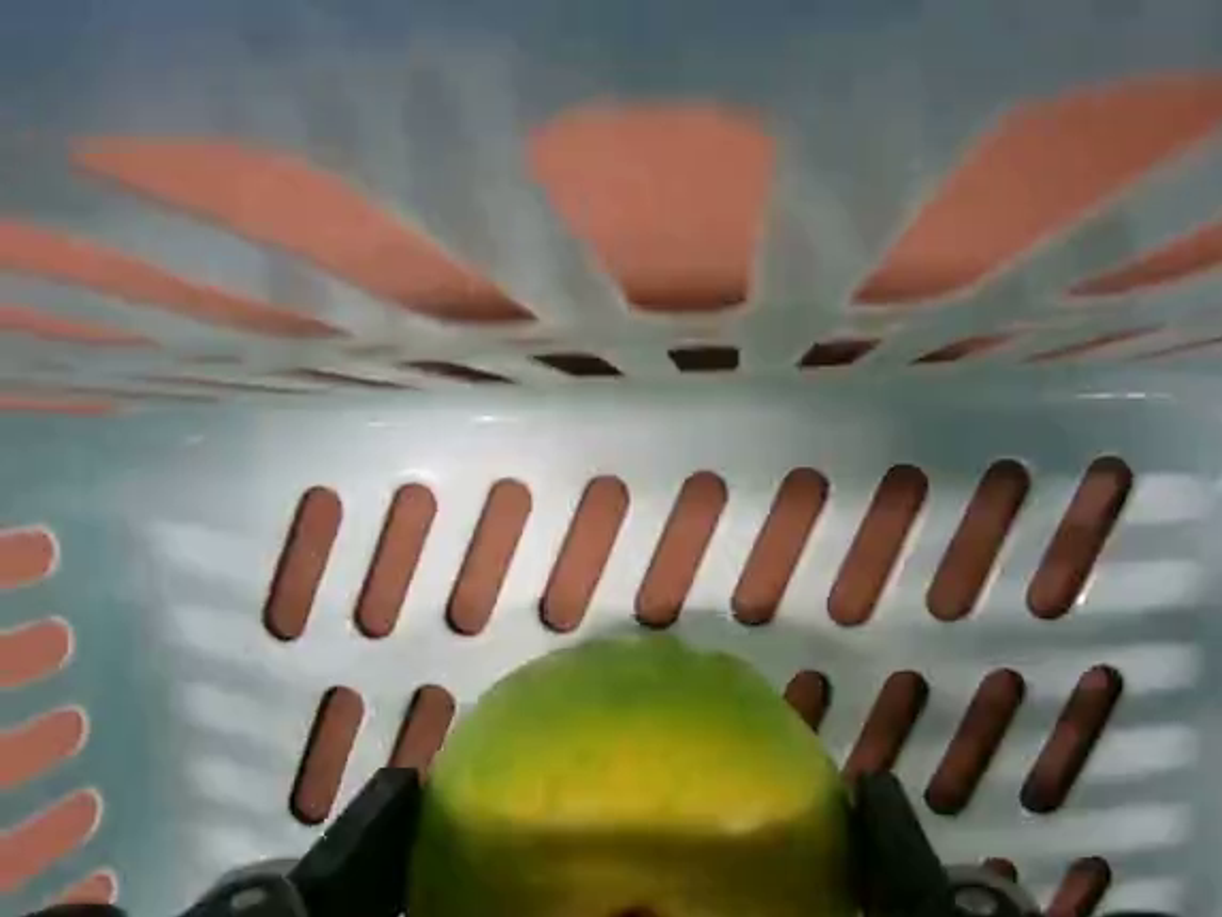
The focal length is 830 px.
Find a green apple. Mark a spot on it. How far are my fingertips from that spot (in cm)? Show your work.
Where the fingertips would meet: at (642, 792), depth ≈ 15.6 cm
Green apple: at (630, 749), depth ≈ 12.6 cm
Forward = object depth - fingertip depth = 12.6 - 15.6 = -3.0 cm
Right of the fingertips ≈ 0.0 cm
Down from the fingertips ≈ -1.6 cm
Total distance = √(forward² + right² + down²) = √((-3.0)² + 0.0² + (-1.6)²) = 3.4 cm
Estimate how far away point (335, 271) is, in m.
0.059
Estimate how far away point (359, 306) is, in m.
0.072
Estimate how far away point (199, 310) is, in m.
0.071
